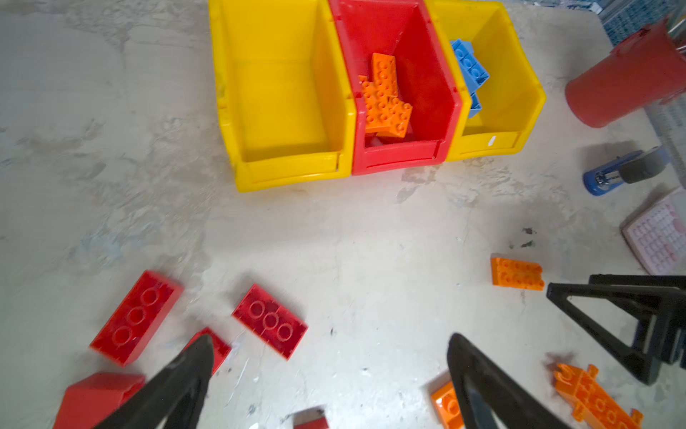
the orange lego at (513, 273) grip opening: 3.1 centimeters.
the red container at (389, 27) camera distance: 30.4 centimeters.
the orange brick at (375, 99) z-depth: 29.1 centimeters.
